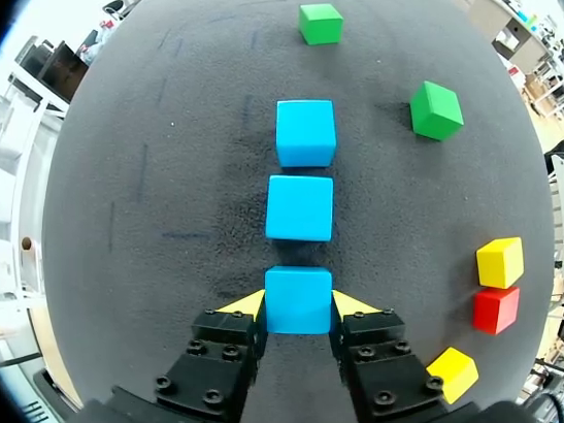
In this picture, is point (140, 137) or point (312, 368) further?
point (140, 137)

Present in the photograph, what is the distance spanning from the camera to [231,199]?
0.438 ft

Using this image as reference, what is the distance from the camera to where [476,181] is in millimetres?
123

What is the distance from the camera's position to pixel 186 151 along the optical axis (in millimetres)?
141

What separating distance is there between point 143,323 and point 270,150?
0.159m

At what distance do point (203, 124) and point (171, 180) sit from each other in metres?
0.046

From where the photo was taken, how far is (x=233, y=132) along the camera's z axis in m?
0.141

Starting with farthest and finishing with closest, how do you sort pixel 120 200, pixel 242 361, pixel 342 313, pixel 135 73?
pixel 135 73, pixel 120 200, pixel 342 313, pixel 242 361

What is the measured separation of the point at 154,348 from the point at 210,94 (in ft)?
0.664

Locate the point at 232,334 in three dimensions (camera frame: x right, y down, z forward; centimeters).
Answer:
(-1.8, 4.4, 6.8)

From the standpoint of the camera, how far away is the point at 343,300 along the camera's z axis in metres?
0.091

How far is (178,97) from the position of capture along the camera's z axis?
0.494ft

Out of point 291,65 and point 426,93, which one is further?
point 291,65

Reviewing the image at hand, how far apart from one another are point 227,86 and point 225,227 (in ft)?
0.362

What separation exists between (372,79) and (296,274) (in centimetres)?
15.8

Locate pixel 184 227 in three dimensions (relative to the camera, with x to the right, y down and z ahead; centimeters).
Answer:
(-6.5, 1.0, 13.3)

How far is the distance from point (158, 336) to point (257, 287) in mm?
91

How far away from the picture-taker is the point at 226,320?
0.244ft

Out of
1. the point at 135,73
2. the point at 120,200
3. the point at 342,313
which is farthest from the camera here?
the point at 135,73

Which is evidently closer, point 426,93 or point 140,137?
point 426,93

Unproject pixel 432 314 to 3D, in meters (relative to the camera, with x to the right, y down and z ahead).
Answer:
(0.104, 0.073, 0.112)

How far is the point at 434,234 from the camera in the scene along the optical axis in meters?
0.121

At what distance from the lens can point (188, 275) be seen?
12.8 cm
